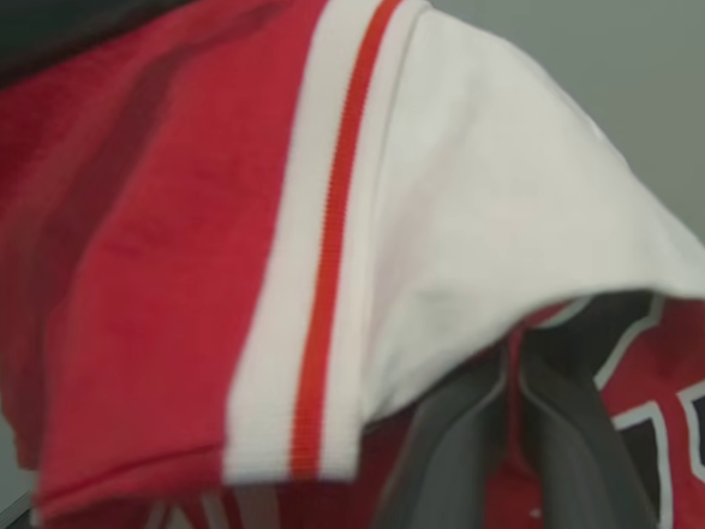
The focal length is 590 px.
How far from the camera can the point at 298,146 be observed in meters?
0.111

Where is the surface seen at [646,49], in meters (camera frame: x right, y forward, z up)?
(0.260, 0.477, 0.193)

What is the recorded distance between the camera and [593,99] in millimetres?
530

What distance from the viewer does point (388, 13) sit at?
0.127 meters

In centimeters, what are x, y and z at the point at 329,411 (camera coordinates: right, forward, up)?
(-0.3, 8.5, -2.0)

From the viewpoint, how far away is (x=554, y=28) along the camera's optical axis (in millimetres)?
521

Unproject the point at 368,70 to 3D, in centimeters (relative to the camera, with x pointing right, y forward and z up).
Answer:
(0.3, 11.9, 3.9)

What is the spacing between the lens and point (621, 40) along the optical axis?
0.487 m

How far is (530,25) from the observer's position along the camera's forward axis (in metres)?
0.536

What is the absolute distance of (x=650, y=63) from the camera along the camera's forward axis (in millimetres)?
481

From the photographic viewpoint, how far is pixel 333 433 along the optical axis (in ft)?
0.275

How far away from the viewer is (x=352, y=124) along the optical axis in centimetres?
11.3
